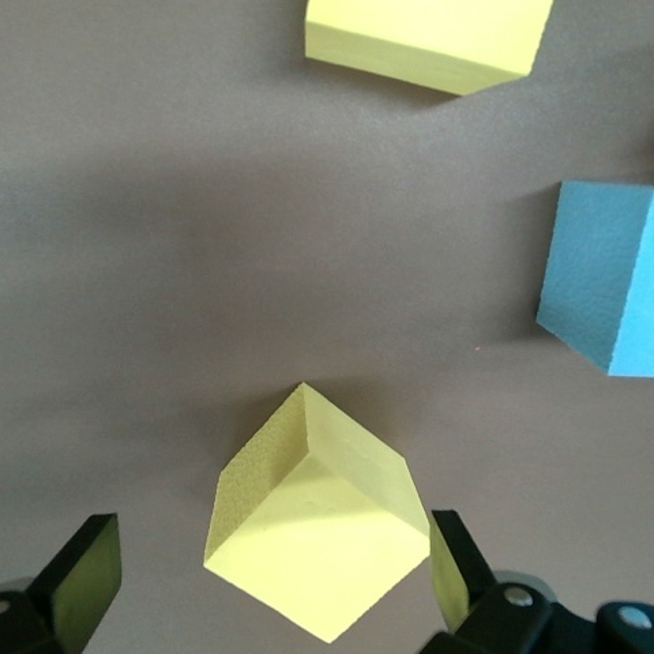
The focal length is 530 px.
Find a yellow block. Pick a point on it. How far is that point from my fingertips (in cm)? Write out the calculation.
Where the fingertips would meet: at (275, 521), depth ≈ 16.4 cm
Yellow block: at (320, 523), depth ≈ 18.7 cm
Ahead = object depth - fingertip depth = 18.7 - 16.4 = 2.3 cm
Right of the fingertips ≈ 1.5 cm
Down from the fingertips ≈ 1.0 cm
Straight-line distance = √(ahead² + right² + down²) = √(2.3² + 1.5² + 1.0²) = 2.9 cm
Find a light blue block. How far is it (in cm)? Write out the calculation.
Location: (643, 271)
Edges: (638, 375), (648, 187)
Apparent size = √((648 - 638)² + (375 - 187)²) = 188 px
Actual size ≈ 5.9 cm
Distance = focal length × actual size / apparent size = 530 × 5.9 / 188 = 16.6 cm
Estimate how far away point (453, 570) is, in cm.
12.2
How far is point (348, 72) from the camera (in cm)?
19.3
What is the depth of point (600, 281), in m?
0.18
